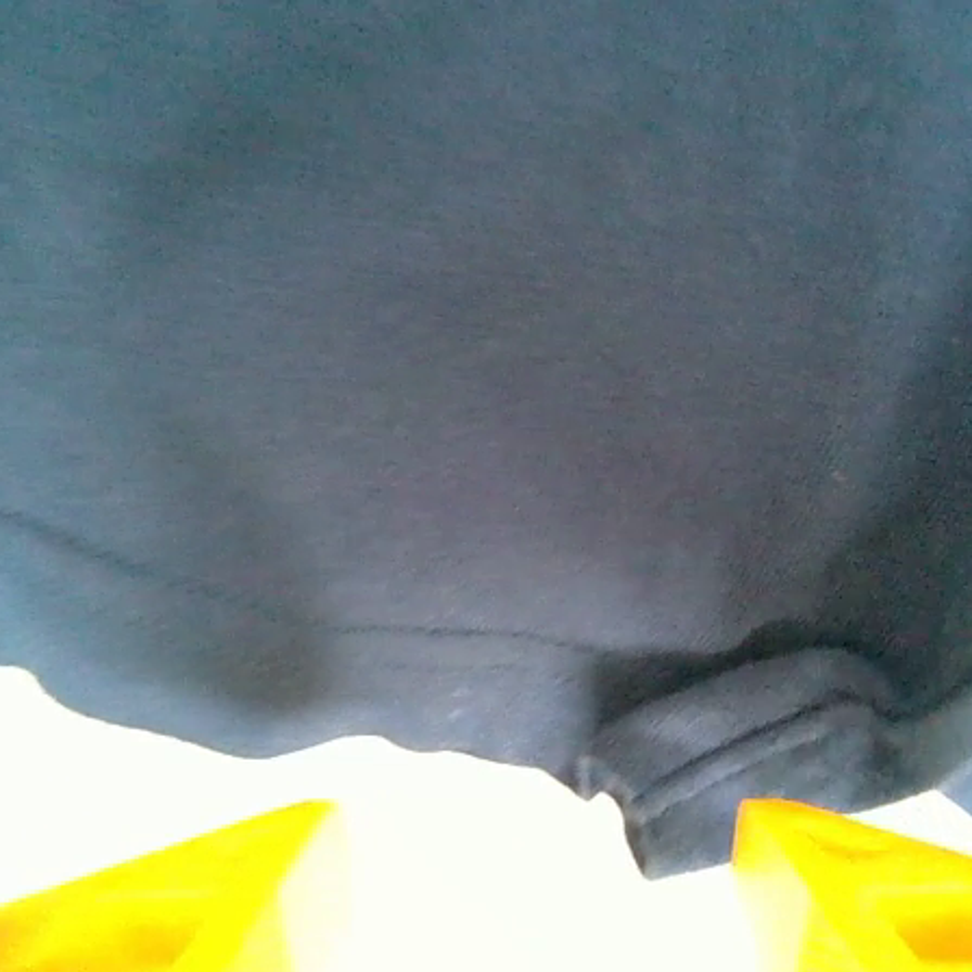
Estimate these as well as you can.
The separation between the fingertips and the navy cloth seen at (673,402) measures 5 cm.
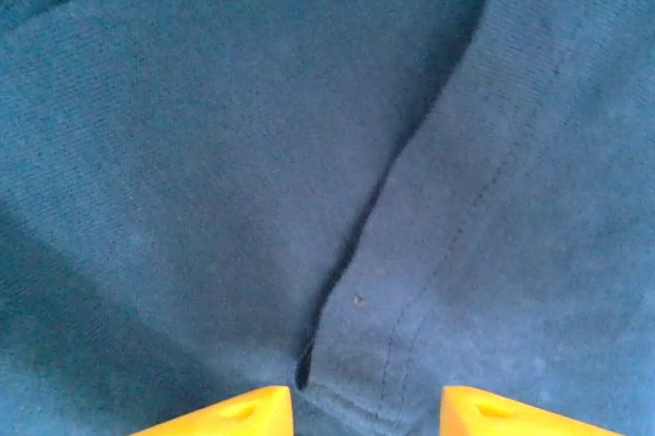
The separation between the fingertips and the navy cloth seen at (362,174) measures 5 cm.
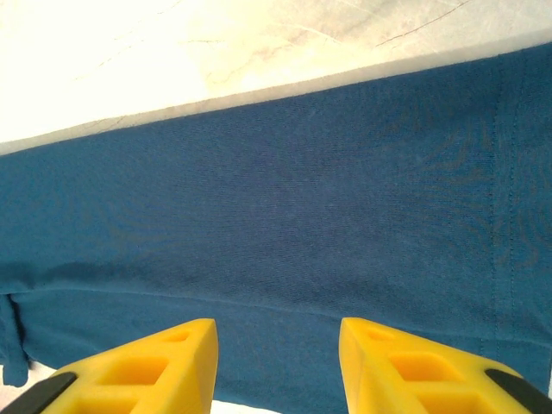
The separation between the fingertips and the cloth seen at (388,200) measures 9 cm.
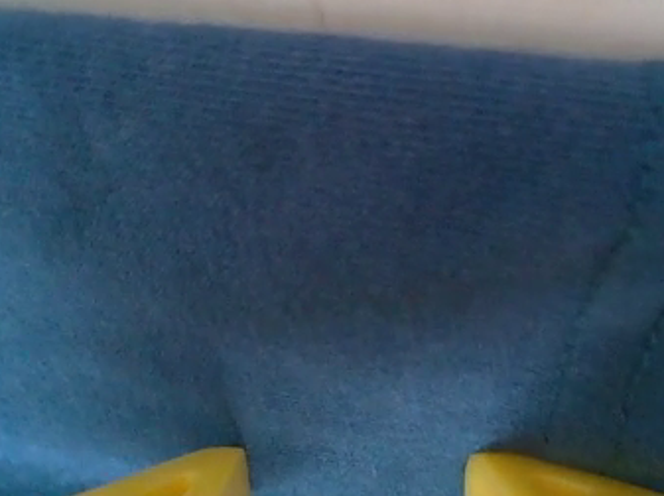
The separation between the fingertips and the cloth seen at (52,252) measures 5 cm.
